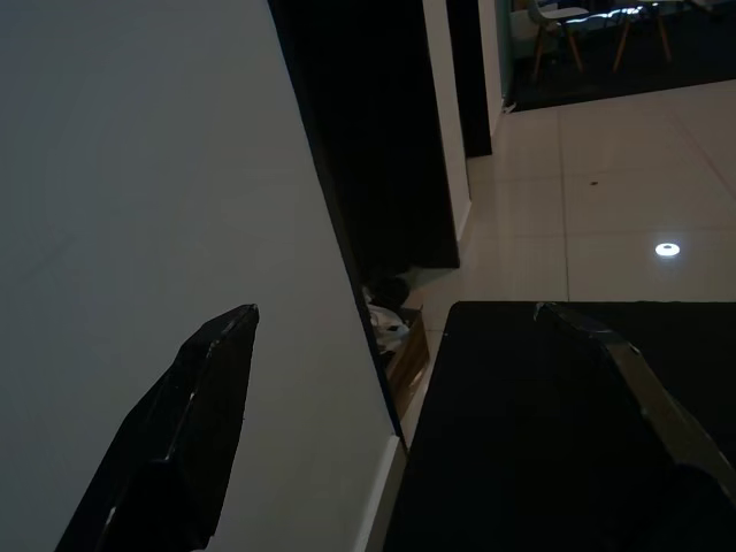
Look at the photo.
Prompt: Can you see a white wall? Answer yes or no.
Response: Yes

